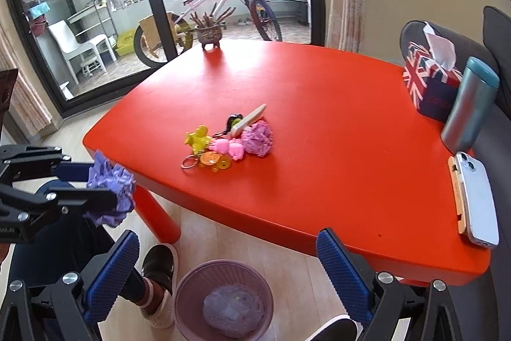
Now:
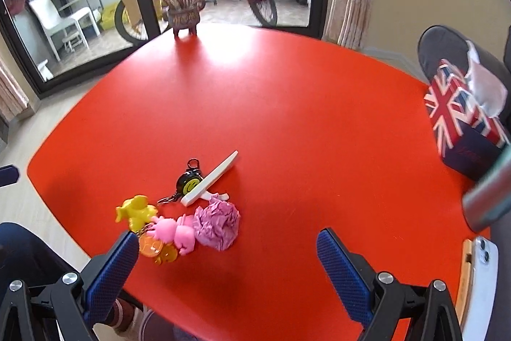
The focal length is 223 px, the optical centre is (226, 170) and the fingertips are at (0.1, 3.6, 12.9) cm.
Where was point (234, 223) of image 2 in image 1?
[270, 135]
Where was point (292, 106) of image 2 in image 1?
[303, 85]
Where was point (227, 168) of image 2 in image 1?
[260, 112]
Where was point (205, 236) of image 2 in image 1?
[252, 140]
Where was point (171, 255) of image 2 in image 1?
[226, 162]
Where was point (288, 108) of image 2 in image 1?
[300, 86]
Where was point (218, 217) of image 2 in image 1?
[259, 127]
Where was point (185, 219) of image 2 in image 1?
[235, 140]
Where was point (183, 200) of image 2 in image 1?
[232, 130]
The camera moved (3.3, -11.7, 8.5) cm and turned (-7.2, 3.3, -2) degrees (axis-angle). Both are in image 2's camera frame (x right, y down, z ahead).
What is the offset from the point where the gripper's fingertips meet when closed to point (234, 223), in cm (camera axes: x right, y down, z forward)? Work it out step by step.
Match in image 1: (270, 135)
Lens distortion: small
With the camera's turn undone = (270, 135) rotated by (7.2, -3.3, 2) degrees = (260, 107)
Shift in y = 107 - 223 = -116 px
Pixels from centre = 107 - 170 = -63 px
Depth = (focal length * move down - pixels from centre * move ahead) / shift = (223 * (-11.7) - (-63) * 8.5) / (-116) = (-2609.1 - (-535.5)) / (-116) = -2073.6 / (-116) = 17.9 cm
Right of the camera = (x - centre x) * depth / focal length = (234 - 226) * 17.9 / 223 = 0.6 cm
Down from the camera = (y - centre y) * depth / focal length = (223 - 170) * 17.9 / 223 = 4.3 cm
From the fingertips = (right, down, depth) - fingertips = (0.6, 4.3, 17.9) - (0.1, 3.6, 12.9) = (0.5, 0.7, 5.0) cm
Between the fingers? no
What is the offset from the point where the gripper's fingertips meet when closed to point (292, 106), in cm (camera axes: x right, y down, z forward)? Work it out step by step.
Match in image 1: (303, 85)
Lens distortion: too large to triangulate
Depth ~ 27.6 cm
Right of the camera ~ 8.7 cm
Down from the camera ~ -8.5 cm
From the fingertips = (right, down, depth) - fingertips = (8.7, -8.5, 27.6) - (0.1, 3.6, 12.9) = (8.6, -12.1, 14.7) cm
Between the fingers? no
